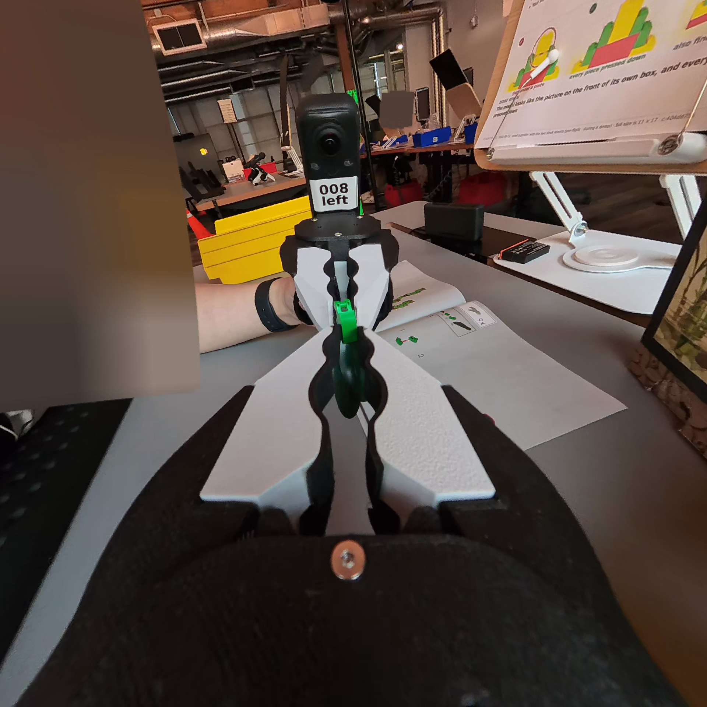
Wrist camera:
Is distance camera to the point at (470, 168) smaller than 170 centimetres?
no
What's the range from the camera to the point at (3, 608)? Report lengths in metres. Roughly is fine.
around 0.17 metres
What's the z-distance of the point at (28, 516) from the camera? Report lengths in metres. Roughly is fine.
around 0.21 metres
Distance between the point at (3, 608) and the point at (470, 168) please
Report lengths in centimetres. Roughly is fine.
around 426 centimetres
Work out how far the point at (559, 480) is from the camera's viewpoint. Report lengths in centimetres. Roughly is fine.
around 18 centimetres
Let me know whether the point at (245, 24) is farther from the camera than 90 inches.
yes
